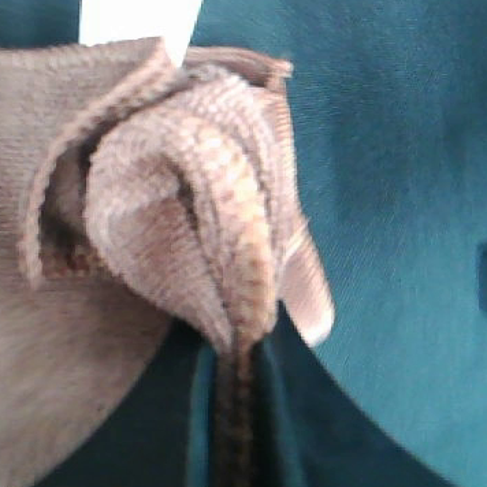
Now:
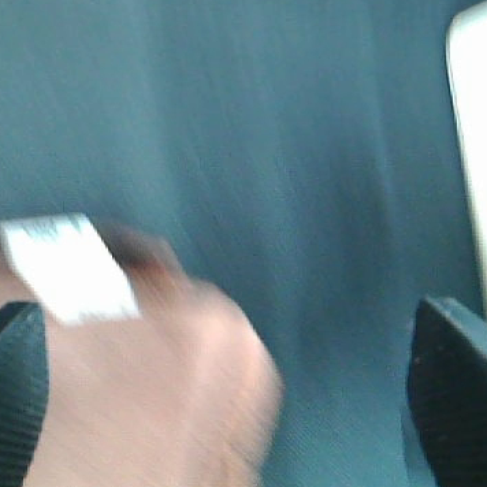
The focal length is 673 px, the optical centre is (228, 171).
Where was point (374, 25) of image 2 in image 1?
out of view
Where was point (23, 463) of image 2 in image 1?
on the gripper
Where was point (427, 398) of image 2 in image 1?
on the gripper
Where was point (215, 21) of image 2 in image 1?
out of view
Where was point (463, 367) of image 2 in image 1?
on the gripper
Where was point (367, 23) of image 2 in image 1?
out of view
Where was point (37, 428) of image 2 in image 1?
on the gripper
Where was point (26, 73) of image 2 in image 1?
out of view
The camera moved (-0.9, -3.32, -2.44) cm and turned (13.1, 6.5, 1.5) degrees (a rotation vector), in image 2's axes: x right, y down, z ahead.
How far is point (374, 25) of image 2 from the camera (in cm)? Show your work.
In image 1: out of view, so can't triangulate
Depth ≈ 42.2 cm
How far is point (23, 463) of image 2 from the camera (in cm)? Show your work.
In image 1: it moves with the camera, so can't triangulate
Depth ≈ 10.8 cm
